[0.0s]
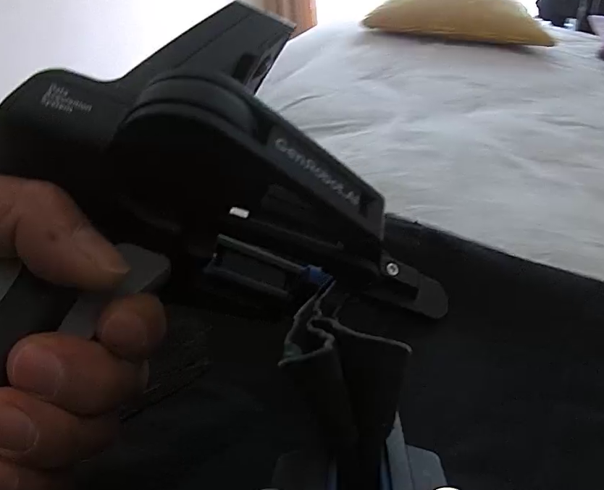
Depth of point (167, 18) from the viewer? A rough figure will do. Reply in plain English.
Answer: Looks like 1498 mm.
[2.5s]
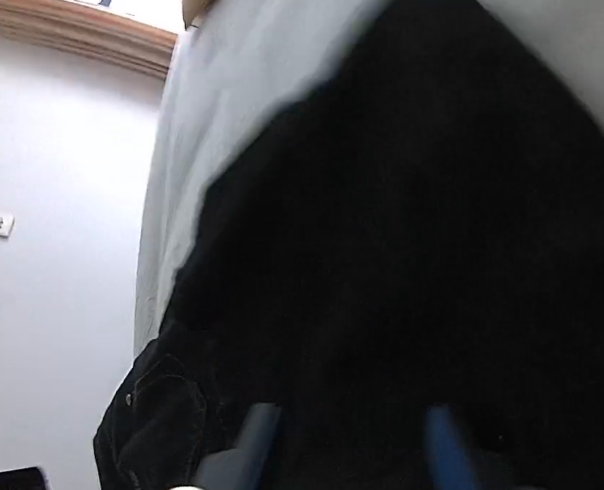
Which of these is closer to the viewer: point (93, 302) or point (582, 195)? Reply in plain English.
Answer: Going with point (582, 195).
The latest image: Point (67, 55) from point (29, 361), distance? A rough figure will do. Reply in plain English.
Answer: It comes to 1787 mm.
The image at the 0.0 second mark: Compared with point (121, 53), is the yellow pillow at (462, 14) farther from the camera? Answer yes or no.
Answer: no
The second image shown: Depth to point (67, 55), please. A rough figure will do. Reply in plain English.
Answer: Maybe 2060 mm.
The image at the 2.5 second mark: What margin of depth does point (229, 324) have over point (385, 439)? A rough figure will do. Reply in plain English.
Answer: Just about 101 mm.
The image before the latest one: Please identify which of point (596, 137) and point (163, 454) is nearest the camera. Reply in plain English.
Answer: Point (163, 454) sits closer.
